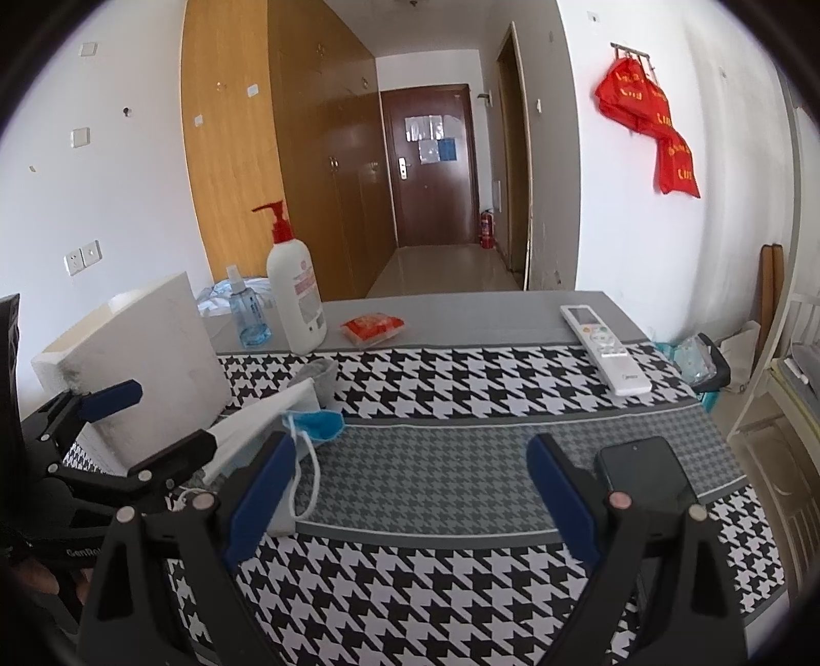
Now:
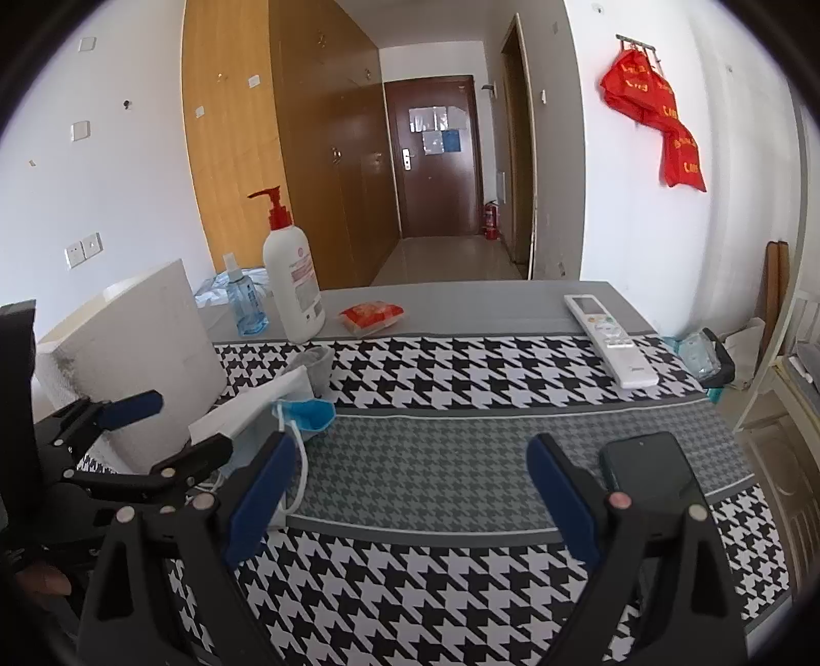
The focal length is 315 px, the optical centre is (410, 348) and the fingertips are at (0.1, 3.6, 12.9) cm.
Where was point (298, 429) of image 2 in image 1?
[309, 439]
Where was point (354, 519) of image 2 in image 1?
[362, 524]
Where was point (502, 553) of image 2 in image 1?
[504, 553]
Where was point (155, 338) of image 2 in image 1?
[162, 350]
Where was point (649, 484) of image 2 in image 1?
[644, 487]
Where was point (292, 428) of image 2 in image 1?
[304, 438]
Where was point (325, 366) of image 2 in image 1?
[329, 378]
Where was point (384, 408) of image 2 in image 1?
[388, 418]
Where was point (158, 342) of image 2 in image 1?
[165, 354]
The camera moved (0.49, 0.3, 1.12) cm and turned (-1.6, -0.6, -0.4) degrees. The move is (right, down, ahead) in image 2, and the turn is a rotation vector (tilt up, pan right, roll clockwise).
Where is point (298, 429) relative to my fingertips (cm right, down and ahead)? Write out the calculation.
Same point in image 1: (309, 439)
Lens distortion: small
With the camera's turn undone = (309, 439) rotated by (1.6, 0.6, 0.4) degrees = (313, 429)
Shift in x = 313 - 298 = 15 px
Pixels from centre = 313 - 410 = -97 px
Depth = (focal length * move right - pixels from centre * move ahead) / shift = (315 * 0.49 - (-97) * 1.12) / 15 = (154.35 - (-108.64)) / 15 = 262.99 / 15 = 17.5 cm
Right of the camera ~ -6.7 cm
Down from the camera ~ 4.8 cm
From the fingertips = (right, down, depth) - fingertips = (-6.7, 4.8, 17.5) - (0.1, 3.6, 12.9) = (-6.8, 1.2, 4.6) cm
Between the fingers? no
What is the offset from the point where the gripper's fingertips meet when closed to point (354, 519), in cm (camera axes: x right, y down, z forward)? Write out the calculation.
Same point in image 1: (362, 524)
Lens distortion: noticeable, but triangulation still works here
With the camera's turn undone = (362, 524) rotated by (1.6, 0.6, 0.4) degrees = (365, 512)
Shift in x = 365 - 354 = 11 px
Pixels from centre = 365 - 410 = -45 px
Depth = (focal length * move right - pixels from centre * move ahead) / shift = (315 * 0.49 - (-45) * 1.12) / 11 = (154.35 - (-50.4)) / 11 = 204.75 / 11 = 18.6 cm
Right of the camera ~ -3.7 cm
Down from the camera ~ 11.5 cm
From the fingertips = (right, down, depth) - fingertips = (-3.7, 11.5, 18.6) - (0.1, 3.6, 12.9) = (-3.8, 7.9, 5.7) cm
Between the fingers? no
